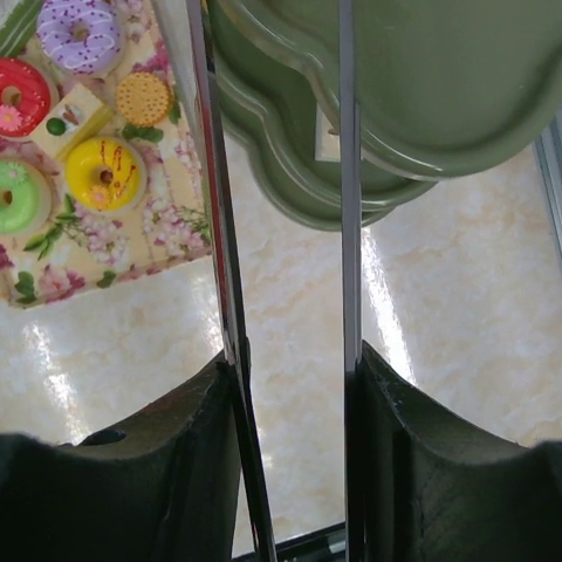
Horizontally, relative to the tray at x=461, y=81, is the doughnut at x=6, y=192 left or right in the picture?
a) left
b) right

a

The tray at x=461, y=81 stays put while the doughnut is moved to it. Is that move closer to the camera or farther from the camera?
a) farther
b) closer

b

